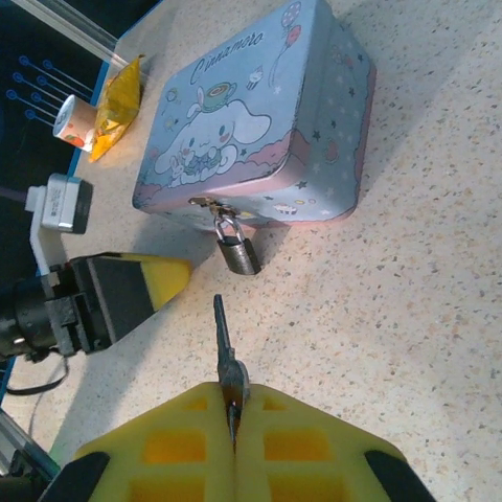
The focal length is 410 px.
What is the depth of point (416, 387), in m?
0.208
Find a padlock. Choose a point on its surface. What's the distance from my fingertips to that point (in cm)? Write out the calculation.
Where the fingertips would meet: at (235, 407), depth ≈ 9.3 cm
Padlock: at (238, 251), depth ≈ 30.1 cm
Forward = object depth − fingertip depth = 30.1 − 9.3 = 20.8 cm
Right of the fingertips ≈ 0.6 cm
Down from the fingertips ≈ -3.7 cm
Total distance = √(forward² + right² + down²) = √(20.8² + 0.6² + (-3.7)²) = 21.1 cm
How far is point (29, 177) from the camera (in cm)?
77.1
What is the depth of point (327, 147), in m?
0.244
